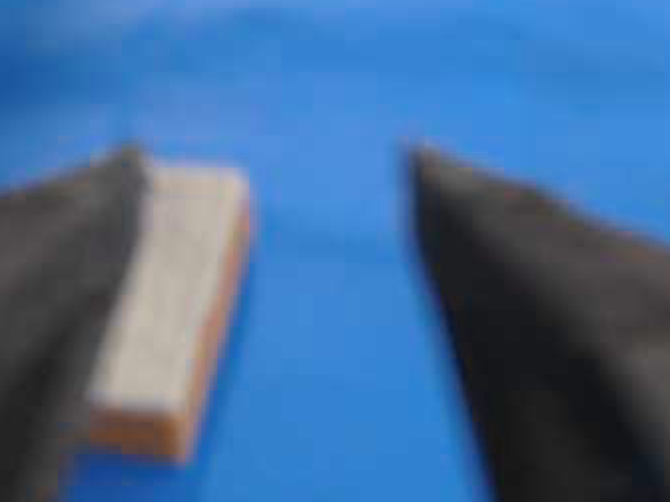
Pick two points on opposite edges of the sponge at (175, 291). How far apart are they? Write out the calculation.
Physical span: about 11.3 cm
Edges: (132, 458), (208, 165)
Apparent span = sqrt((208 - 132)^2 + (458 - 165)^2) = 303 px
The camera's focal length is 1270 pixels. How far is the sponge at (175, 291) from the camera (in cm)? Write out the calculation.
Distance = focal length * physical span / apparent span = 1270 * 11.3 / 303 = 47.4 cm
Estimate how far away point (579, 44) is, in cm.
58.7
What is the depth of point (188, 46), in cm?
59.1
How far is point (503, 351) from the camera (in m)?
0.128
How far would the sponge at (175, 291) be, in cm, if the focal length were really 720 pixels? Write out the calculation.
Distance = focal length * physical span / apparent span = 720 * 11.3 / 303 = 26.9 cm
